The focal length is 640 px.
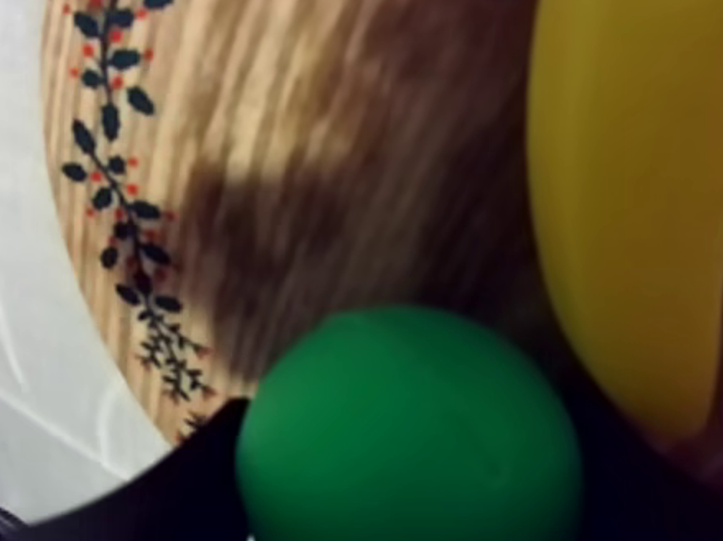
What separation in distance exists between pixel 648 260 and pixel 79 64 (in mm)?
119

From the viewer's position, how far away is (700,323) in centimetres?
8.5

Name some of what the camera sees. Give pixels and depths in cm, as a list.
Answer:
- banana (656, 176): 7.2 cm

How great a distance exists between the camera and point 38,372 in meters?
0.213

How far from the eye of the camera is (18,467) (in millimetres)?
267

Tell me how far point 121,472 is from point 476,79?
0.198 meters

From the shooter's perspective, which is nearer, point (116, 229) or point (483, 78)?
point (483, 78)

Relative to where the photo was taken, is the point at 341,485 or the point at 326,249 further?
the point at 326,249

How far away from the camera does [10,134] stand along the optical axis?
0.161 metres

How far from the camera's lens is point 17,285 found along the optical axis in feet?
0.631

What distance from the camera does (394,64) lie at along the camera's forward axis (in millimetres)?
109

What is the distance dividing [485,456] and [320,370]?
2.8cm

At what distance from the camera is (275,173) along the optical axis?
0.127 meters

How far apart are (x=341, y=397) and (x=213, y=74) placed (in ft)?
0.223

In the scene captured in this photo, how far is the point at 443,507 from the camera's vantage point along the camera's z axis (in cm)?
8.5

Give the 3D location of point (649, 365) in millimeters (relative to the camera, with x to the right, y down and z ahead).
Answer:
(44, 15, 90)

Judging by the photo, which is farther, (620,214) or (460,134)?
(460,134)

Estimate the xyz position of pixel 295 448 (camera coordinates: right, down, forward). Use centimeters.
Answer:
(-1.0, 2.6, 9.3)
